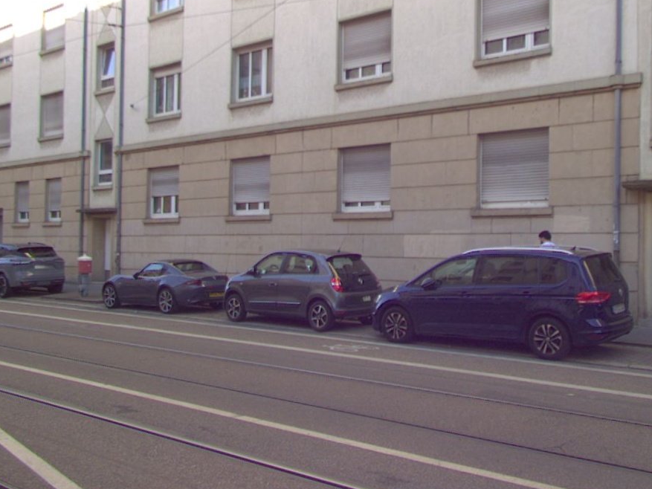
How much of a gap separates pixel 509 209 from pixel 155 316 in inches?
333

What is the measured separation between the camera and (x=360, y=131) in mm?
18477

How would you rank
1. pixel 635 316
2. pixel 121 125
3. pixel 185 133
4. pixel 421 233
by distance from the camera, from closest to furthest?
pixel 635 316
pixel 421 233
pixel 185 133
pixel 121 125

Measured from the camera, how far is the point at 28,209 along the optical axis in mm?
29754

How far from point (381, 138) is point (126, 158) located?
35.7 feet

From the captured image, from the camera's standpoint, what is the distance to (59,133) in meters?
28.7

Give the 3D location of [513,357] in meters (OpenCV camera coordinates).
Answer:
(2.85, 1.67, 11.20)

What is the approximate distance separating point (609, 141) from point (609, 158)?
325mm

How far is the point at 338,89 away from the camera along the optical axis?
62.0 feet

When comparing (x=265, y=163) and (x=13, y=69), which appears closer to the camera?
(x=265, y=163)

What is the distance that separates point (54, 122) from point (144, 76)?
20.5 feet

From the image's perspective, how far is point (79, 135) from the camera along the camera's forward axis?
27.4 meters

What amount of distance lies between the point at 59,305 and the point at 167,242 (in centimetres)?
414

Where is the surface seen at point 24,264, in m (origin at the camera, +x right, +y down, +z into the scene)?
(-9.03, 0.60, 22.63)

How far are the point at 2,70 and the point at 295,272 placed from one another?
22.3 m

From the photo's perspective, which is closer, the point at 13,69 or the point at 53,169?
the point at 53,169

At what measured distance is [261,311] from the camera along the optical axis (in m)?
15.4

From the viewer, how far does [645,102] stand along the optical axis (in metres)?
13.8

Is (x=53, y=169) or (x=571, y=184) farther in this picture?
(x=53, y=169)

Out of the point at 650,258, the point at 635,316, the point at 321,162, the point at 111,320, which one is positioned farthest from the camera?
the point at 321,162

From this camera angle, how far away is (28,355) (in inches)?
392

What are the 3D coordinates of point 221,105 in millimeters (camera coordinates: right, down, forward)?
(-3083, -4011, 22078)

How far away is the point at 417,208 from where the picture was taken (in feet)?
56.8
